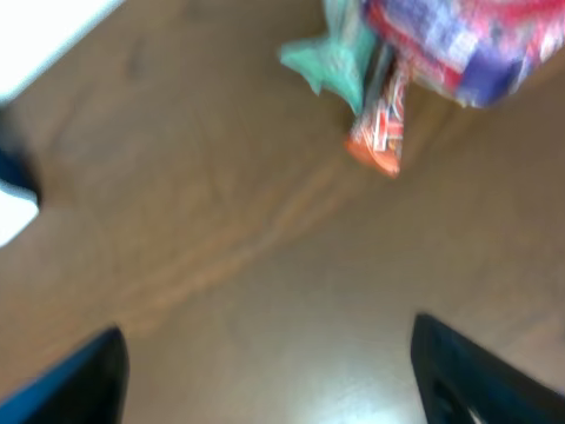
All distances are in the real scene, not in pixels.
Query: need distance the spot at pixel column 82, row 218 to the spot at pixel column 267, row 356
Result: about 262 millimeters
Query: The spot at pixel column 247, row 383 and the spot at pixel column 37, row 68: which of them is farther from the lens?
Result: the spot at pixel column 37, row 68
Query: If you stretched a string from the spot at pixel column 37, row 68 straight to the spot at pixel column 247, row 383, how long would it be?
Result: about 450 millimeters
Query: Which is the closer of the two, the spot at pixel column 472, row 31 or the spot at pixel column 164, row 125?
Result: the spot at pixel column 472, row 31
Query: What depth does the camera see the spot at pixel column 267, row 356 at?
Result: about 359 millimeters
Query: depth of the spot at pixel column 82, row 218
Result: about 429 millimeters
